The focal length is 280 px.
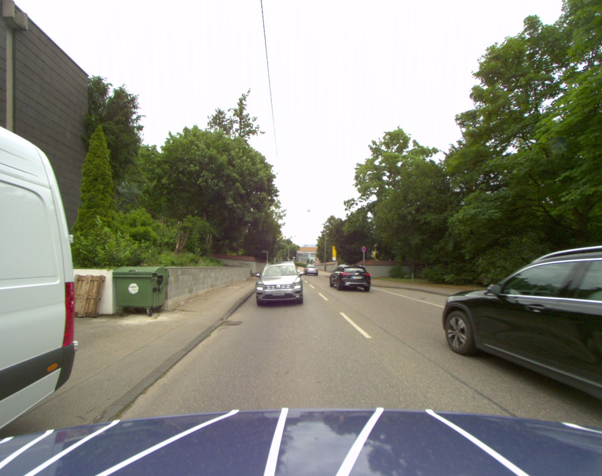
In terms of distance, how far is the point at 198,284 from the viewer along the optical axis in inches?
470

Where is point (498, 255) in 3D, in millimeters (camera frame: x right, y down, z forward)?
(11167, 1072, 16635)

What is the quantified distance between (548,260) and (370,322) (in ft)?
48.3

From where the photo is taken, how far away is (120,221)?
11.7 metres

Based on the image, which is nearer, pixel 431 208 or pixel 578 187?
pixel 578 187

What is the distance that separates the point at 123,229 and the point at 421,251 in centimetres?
2194

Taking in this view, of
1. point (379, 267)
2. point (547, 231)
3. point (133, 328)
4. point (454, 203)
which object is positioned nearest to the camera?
point (133, 328)

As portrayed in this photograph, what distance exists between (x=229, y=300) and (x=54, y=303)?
9908 mm

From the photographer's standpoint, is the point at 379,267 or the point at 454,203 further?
the point at 379,267

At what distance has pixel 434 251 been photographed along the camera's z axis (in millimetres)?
22506

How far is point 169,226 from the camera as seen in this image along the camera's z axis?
815 inches

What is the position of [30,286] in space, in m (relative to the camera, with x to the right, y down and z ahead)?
(-2.16, 0.38, 2.09)

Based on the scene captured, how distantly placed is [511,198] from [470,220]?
2052 mm

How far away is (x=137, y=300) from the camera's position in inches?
300

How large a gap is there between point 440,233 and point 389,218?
4451 mm

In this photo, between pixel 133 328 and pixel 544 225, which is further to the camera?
pixel 544 225

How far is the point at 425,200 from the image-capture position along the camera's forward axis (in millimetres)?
20228

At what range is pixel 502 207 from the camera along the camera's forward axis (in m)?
13.9

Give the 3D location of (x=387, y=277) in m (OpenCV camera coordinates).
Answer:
(9.33, 4.36, 30.90)

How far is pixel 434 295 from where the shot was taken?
51.2 feet

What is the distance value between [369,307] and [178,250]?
39.5ft

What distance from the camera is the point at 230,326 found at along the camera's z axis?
25.3 feet

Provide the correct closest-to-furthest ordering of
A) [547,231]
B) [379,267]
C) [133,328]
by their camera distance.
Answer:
[133,328] < [547,231] < [379,267]
